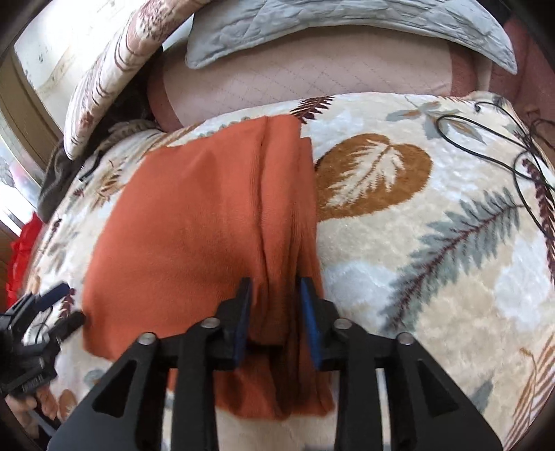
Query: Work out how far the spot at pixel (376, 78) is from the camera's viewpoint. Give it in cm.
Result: 29.6
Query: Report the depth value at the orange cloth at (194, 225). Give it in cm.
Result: 17.6
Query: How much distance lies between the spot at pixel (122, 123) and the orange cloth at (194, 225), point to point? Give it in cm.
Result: 51.5
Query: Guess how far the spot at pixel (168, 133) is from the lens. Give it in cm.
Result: 41.4
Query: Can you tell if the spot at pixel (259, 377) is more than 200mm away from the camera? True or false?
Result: False.
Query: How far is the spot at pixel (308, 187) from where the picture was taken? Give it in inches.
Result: 7.2
